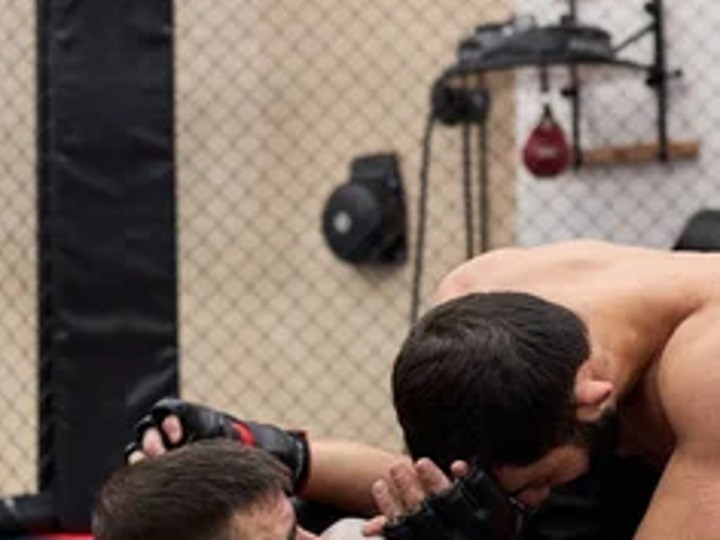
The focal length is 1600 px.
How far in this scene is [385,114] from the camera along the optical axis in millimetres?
5683

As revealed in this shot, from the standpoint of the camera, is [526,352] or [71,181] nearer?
[526,352]

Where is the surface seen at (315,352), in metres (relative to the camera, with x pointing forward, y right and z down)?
(5.82, -0.16, 0.30)

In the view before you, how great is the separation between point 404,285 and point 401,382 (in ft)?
13.0

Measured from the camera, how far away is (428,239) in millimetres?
5494

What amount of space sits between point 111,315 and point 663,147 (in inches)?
79.7

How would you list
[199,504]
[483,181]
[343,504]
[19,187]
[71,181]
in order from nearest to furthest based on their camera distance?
[199,504] < [343,504] < [71,181] < [483,181] < [19,187]

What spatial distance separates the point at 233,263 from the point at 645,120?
5.93ft

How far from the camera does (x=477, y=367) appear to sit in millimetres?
1545

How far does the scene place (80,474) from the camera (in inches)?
146

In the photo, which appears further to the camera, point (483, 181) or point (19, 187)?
point (19, 187)

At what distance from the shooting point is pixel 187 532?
1486mm

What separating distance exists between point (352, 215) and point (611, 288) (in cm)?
373

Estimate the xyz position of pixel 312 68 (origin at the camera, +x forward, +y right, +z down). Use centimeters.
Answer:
(594, -18, -75)

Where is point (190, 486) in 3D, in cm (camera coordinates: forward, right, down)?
(150, -16, 20)

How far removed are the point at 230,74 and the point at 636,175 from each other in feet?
5.96

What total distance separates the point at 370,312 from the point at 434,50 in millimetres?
943

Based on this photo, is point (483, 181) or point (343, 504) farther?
point (483, 181)

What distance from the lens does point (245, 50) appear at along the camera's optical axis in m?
6.16

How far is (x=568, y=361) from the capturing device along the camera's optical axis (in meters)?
1.57

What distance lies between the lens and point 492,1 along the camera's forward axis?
18.0ft

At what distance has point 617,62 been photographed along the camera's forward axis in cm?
469

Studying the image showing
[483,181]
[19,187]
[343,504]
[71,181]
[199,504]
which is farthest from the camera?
[19,187]
